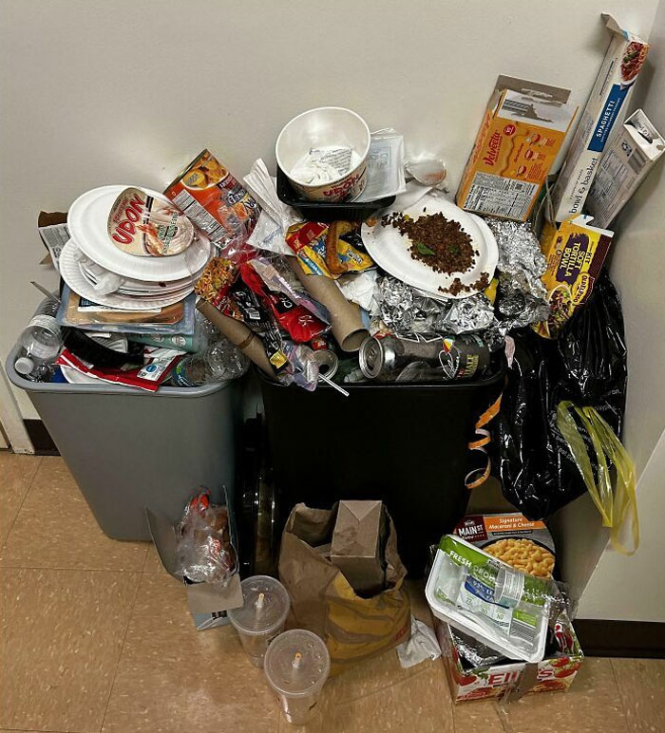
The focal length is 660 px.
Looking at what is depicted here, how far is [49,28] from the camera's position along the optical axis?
3.62 ft

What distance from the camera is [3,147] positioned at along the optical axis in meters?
1.25

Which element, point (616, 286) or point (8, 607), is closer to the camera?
point (616, 286)

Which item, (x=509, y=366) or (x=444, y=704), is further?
(x=444, y=704)

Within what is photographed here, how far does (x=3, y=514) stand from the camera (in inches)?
67.0

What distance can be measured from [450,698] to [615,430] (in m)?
0.66

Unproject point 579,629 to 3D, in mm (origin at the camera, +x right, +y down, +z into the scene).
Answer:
(524, 558, 1408)

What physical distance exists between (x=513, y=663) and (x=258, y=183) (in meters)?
1.02

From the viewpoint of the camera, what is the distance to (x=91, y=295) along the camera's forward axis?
117 centimetres

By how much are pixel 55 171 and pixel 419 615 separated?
121 cm

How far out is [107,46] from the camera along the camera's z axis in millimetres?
1118

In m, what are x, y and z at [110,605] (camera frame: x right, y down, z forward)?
(-0.51, 0.55, 1.52)

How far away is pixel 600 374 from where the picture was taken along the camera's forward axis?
1.14 meters

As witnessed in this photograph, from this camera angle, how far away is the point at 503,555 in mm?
1405

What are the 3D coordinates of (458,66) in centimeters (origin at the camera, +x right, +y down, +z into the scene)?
(21, -51, 112)

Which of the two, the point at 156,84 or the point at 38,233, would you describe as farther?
the point at 38,233

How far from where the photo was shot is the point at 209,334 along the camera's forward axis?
1245mm

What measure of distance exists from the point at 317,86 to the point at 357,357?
476 millimetres

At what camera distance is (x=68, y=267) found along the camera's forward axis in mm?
1195

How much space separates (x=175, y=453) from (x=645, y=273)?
37.4 inches

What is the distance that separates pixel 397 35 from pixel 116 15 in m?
0.46
